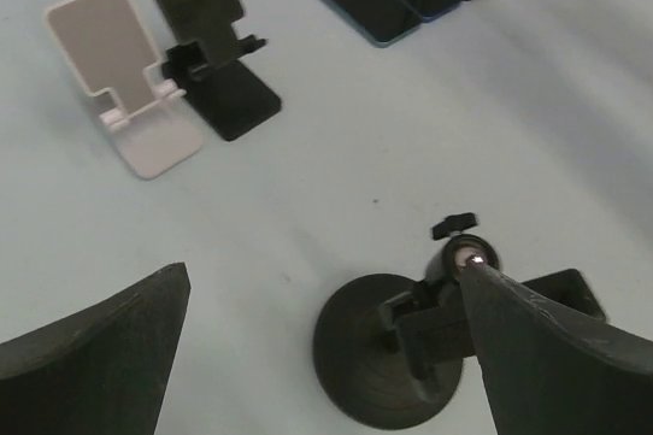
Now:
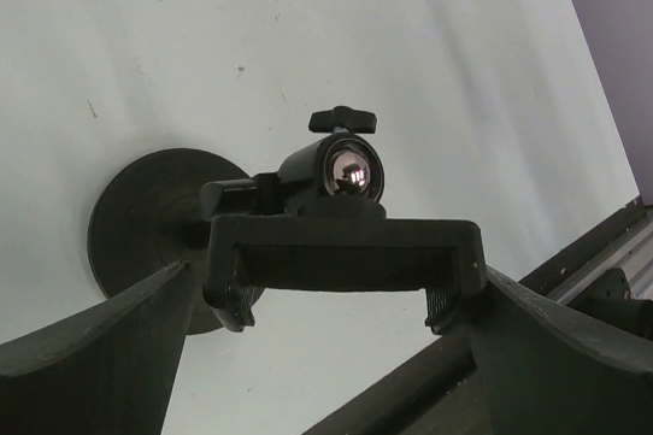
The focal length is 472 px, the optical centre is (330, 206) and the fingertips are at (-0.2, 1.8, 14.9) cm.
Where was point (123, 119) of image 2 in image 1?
[309, 274]
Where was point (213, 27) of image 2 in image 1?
[344, 180]
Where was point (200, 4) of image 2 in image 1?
[329, 169]
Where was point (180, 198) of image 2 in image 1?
[368, 316]
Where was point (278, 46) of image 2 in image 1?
[397, 171]
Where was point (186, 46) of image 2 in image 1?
[331, 203]
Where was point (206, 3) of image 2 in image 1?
[333, 166]
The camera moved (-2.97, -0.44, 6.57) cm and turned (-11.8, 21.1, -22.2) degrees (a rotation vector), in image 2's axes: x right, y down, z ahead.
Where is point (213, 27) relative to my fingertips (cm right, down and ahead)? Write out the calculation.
Match in image 1: (344, 180)
Lens distortion: small, but the shift is too small to rely on once the turn is undone
Estimated depth ≈ 32.6 cm
Right of the camera = (x - centre x) · depth / focal length = (213 - 330) · 32.6 / 472 = -8.1 cm
Down from the camera = (y - centre y) · depth / focal length = (27 - 206) · 32.6 / 472 = -12.4 cm
Offset = (right, down, depth) - fingertips = (-8.1, -12.4, 32.6) - (-0.2, 1.8, 14.9) = (-7.9, -14.2, 17.7) cm
Would closing now pinch that exact spot? no
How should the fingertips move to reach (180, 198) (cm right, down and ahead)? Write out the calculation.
Match in image 1: (368, 316)
Lens distortion: small, but the shift is too small to rely on once the turn is undone
Estimated depth ≈ 28.5 cm
Right of the camera = (x - centre x) · depth / focal length = (180 - 330) · 28.5 / 472 = -9.1 cm
Down from the camera = (y - centre y) · depth / focal length = (198 - 206) · 28.5 / 472 = -0.5 cm
Offset = (right, down, depth) - fingertips = (-9.1, -0.5, 28.5) - (-0.2, 1.8, 14.9) = (-8.9, -2.3, 13.6) cm
Would closing now pinch that exact spot? no
